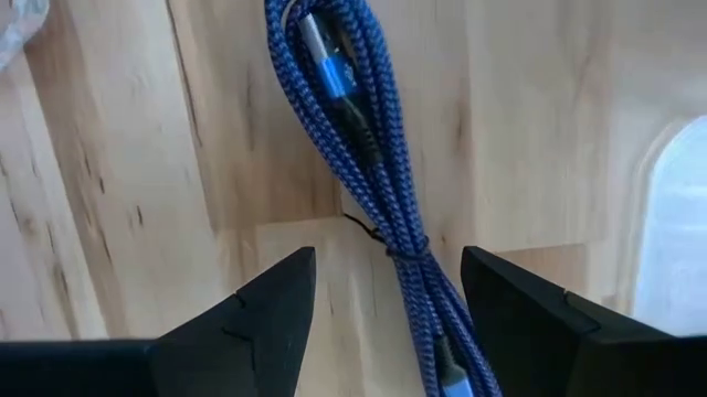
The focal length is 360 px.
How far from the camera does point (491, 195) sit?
12.1cm

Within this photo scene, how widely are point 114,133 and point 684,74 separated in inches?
7.25

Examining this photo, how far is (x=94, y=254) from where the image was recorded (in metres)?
0.122

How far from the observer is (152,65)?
10.9 centimetres

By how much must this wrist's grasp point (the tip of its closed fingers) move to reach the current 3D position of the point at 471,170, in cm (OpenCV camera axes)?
(2.6, -2.8, 1.0)

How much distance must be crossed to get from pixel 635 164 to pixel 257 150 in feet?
0.416

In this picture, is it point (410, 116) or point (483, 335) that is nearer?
point (483, 335)

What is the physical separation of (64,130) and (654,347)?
0.505ft

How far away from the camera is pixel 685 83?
115 mm

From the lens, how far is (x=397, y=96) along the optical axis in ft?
0.345

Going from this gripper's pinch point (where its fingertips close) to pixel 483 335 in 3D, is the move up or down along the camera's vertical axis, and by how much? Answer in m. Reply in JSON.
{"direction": "down", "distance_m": 0.017}

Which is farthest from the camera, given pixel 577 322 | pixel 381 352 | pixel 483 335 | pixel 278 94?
pixel 381 352

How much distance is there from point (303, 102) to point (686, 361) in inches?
3.62

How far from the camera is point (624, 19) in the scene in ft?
0.361

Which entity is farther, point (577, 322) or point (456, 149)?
point (456, 149)

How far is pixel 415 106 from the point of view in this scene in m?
0.114

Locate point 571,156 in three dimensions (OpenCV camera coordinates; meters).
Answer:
(0.071, -0.014, 0.119)

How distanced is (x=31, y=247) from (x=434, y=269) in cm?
13.7

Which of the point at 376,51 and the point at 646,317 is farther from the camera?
the point at 646,317

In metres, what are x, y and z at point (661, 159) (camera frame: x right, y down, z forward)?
(0.102, -0.013, 0.120)

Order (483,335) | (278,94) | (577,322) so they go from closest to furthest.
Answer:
(577,322), (483,335), (278,94)

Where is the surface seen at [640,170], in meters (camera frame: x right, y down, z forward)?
(0.095, -0.010, 0.120)

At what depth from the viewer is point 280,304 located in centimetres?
7.2

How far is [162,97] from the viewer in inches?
4.39

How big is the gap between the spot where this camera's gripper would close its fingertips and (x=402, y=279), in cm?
1.1

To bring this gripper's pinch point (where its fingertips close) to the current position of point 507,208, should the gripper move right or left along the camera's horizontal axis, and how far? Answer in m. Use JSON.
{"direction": "right", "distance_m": 0.040}

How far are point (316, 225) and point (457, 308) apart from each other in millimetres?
55
